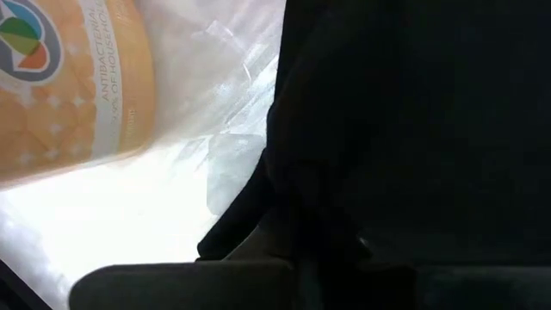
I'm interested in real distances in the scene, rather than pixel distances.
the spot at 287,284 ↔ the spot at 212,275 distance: 1.0 cm
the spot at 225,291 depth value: 3.6 cm
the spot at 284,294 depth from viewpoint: 3.6 cm
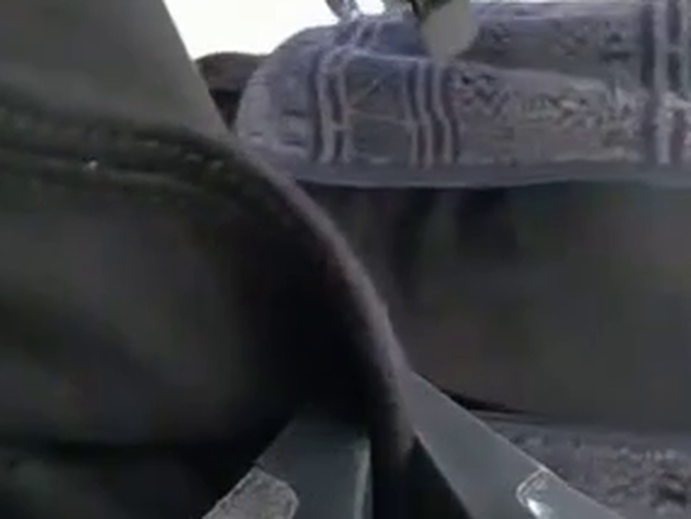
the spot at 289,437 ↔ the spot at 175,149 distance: 4.1 cm
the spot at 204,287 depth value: 11.6 cm
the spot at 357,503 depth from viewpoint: 6.8 cm
